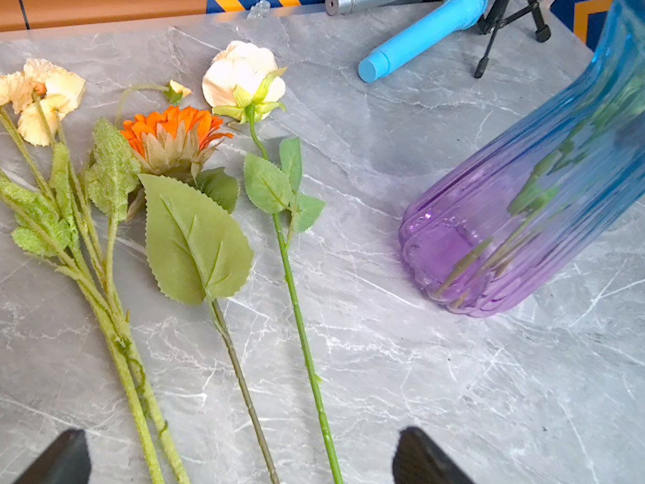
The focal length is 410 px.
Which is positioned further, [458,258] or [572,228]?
[458,258]

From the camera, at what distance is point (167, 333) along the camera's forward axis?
278 millimetres

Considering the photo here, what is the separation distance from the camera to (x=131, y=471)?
0.775 feet

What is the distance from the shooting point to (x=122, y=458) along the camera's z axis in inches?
9.34

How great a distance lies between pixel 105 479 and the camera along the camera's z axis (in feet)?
0.754

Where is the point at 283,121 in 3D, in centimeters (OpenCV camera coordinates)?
(-4.2, -11.5, 40.8)

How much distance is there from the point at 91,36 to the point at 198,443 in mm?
375

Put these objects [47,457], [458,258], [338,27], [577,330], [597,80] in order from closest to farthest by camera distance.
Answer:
[47,457] < [597,80] < [458,258] < [577,330] < [338,27]

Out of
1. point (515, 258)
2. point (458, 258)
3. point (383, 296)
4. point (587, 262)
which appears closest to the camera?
point (515, 258)

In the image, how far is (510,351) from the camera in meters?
0.369

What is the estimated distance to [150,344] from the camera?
27.1cm

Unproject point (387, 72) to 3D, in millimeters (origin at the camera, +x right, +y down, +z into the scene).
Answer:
(68, -180, 474)

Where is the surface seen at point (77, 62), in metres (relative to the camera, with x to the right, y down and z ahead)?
(-0.240, -0.165, 0.356)

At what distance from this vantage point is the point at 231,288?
0.892 ft

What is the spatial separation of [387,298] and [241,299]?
121 mm

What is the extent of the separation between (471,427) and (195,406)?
0.652 ft

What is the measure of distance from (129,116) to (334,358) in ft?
0.876

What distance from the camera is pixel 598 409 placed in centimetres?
37.2

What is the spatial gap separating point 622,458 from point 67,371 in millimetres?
403

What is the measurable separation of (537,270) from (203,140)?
0.813 ft

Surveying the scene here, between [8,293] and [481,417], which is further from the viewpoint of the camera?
[481,417]

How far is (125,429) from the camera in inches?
9.62

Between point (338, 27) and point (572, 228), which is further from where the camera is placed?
point (338, 27)
